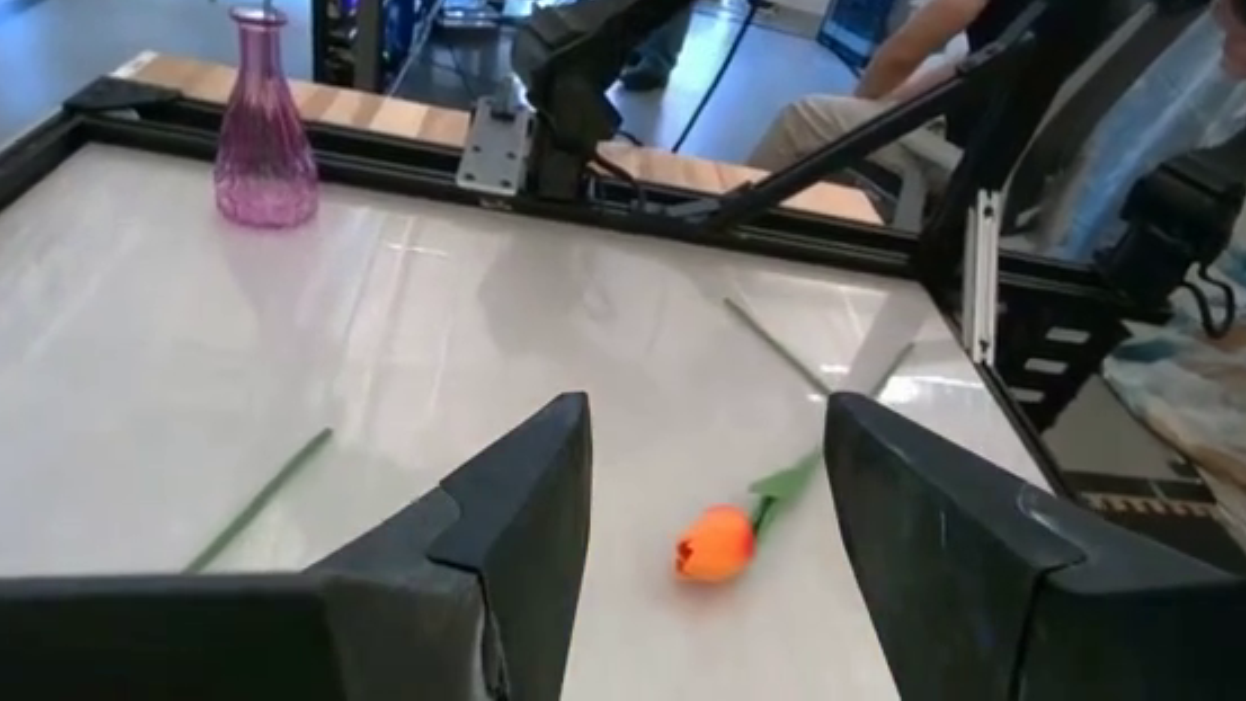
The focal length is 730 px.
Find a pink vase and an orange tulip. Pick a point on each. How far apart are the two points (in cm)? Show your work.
Pink vase: at (264, 129), depth ≈ 50.2 cm
Orange tulip: at (719, 544), depth ≈ 36.5 cm
Difference across the image ≈ 38.5 cm
Depth difference = 50.2 − 36.5 = 13.7 cm
Distance = √(difference across the image² + depth difference²) = √(38.5² + 13.7²) = 40.9 cm
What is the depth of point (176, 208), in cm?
51.6
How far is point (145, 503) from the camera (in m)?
0.338
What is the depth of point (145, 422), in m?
0.372
